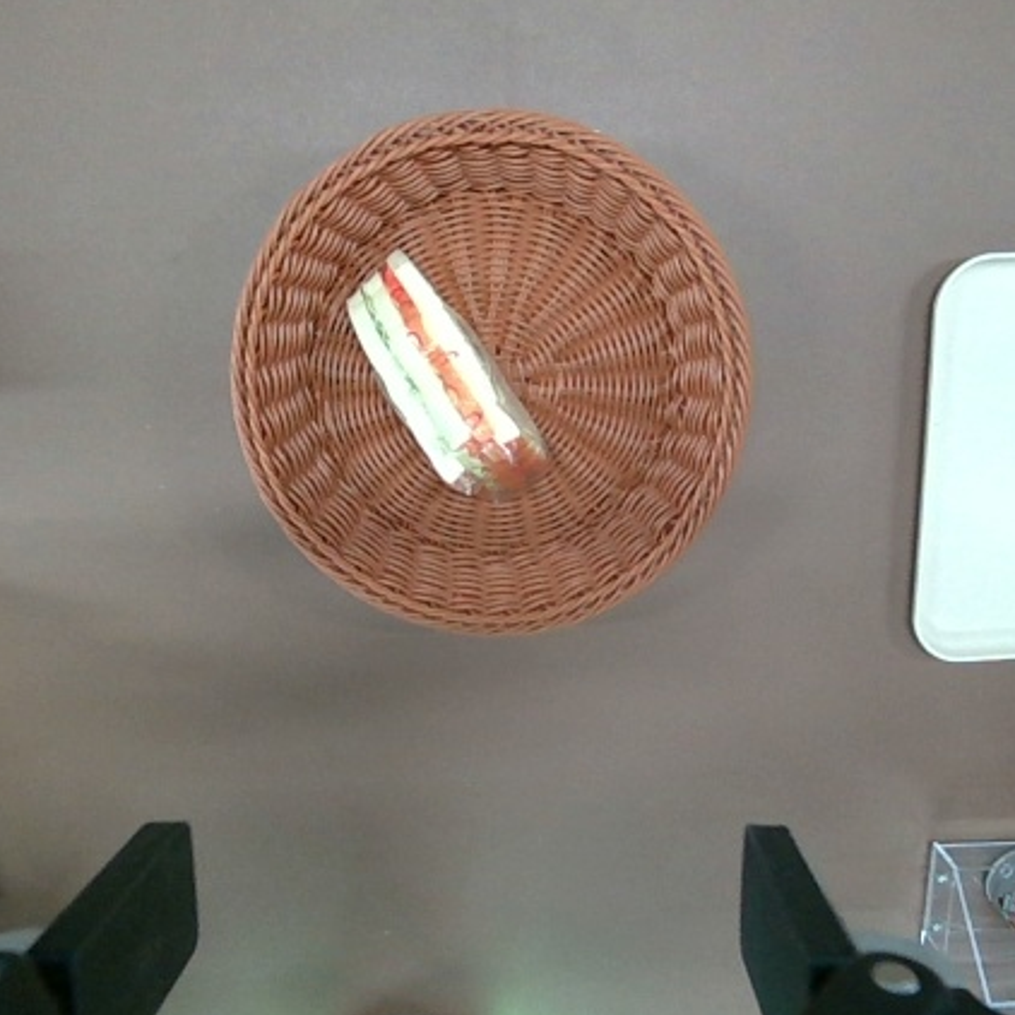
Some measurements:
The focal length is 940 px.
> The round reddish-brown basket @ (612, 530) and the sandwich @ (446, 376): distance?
That's roughly 16 cm.
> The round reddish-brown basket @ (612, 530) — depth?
The round reddish-brown basket @ (612, 530) sits about 58 cm away.
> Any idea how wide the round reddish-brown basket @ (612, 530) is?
Approximately 29 cm.
